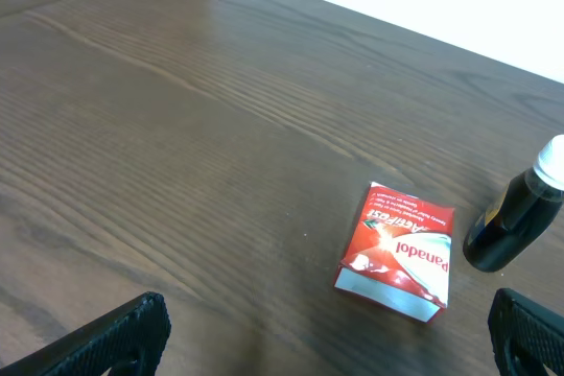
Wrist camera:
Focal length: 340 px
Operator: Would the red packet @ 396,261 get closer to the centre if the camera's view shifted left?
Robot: no
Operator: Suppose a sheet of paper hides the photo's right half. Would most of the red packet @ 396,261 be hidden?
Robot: yes
